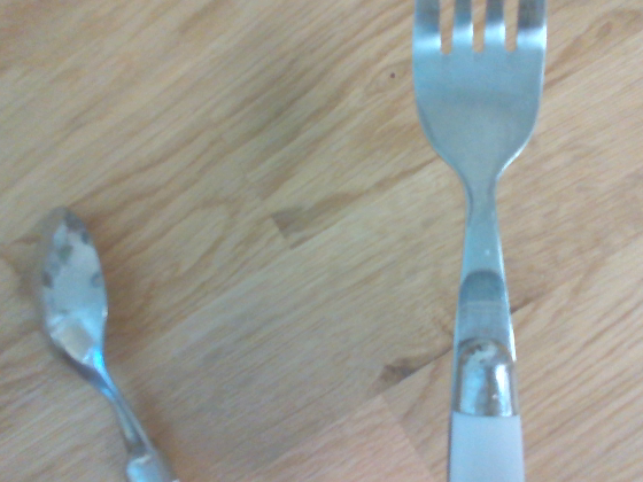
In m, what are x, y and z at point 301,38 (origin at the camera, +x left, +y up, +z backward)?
(0.006, 0.062, -0.213)

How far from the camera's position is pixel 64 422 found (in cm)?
21.2

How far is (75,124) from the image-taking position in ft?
0.721

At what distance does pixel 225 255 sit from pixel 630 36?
13.4cm

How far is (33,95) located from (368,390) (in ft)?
0.457

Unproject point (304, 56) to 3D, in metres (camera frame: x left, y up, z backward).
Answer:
(0.005, 0.056, -0.212)

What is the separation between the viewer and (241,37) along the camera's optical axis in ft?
0.707

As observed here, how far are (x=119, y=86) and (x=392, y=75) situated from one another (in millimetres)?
85

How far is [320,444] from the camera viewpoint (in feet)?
0.663

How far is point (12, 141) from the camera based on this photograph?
0.728 ft

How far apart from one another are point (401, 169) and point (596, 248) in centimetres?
5.9

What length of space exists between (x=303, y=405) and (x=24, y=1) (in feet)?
0.513

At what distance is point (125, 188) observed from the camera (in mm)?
216

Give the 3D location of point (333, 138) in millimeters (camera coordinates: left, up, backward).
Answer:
(-4, 31, -209)

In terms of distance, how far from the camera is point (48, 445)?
212 millimetres

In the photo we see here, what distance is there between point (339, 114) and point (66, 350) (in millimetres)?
106

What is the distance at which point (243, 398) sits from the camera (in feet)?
0.676

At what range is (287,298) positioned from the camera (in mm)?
207
